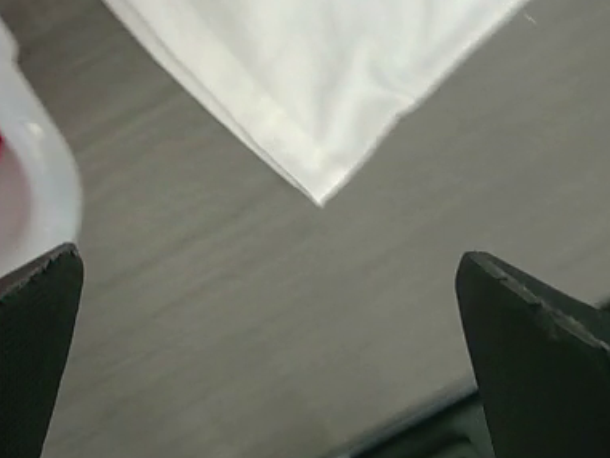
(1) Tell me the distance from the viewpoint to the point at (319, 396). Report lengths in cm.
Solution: 35.9
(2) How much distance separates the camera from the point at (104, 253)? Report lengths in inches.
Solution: 11.8
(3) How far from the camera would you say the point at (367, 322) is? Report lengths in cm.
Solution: 34.6
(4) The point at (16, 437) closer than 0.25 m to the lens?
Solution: Yes
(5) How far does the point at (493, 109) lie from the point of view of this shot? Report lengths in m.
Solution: 0.310
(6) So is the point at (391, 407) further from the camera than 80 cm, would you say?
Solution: No
